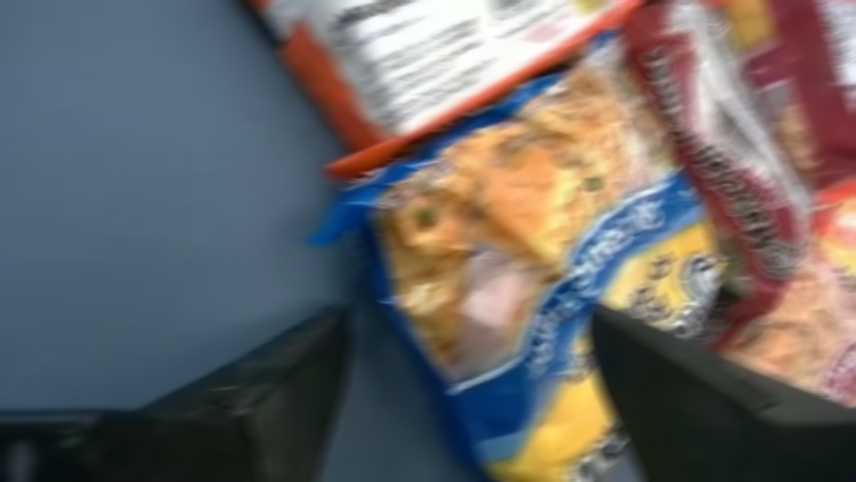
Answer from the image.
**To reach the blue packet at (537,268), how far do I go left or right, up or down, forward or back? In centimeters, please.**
right 1.7, up 1.2 and forward 0.6

